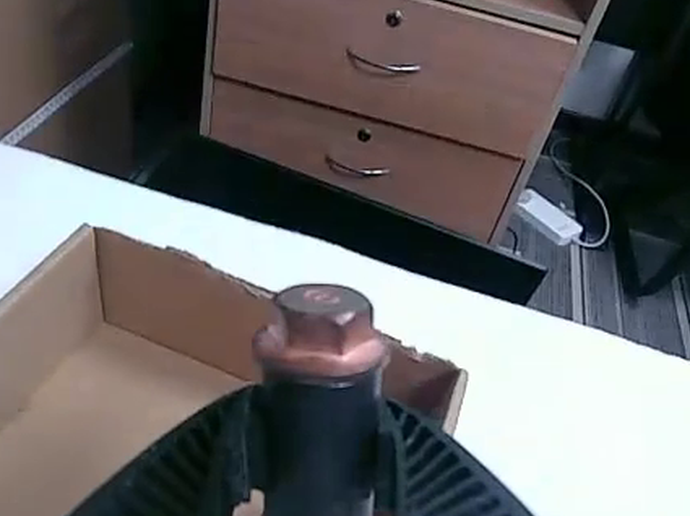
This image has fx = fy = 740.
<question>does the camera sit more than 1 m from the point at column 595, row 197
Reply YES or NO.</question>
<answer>YES</answer>
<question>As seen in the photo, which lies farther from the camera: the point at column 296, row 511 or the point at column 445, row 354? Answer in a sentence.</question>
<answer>Depth comparison of the point at column 296, row 511 and the point at column 445, row 354: the farther is the point at column 445, row 354.</answer>
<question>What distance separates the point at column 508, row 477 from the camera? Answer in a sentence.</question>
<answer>The point at column 508, row 477 has a depth from the camera of 0.291 m.</answer>
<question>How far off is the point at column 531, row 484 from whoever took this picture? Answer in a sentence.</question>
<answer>The range from the camera to the point at column 531, row 484 is 0.291 m.</answer>
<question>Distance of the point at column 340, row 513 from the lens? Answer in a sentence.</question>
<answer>The range from the camera to the point at column 340, row 513 is 0.123 m.</answer>
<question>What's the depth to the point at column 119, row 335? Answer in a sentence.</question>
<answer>The picture puts the point at column 119, row 335 at a depth of 0.302 m.</answer>
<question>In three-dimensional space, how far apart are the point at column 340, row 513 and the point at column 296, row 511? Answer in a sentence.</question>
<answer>Measured point to point, the point at column 340, row 513 and the point at column 296, row 511 are 0.007 m apart.</answer>
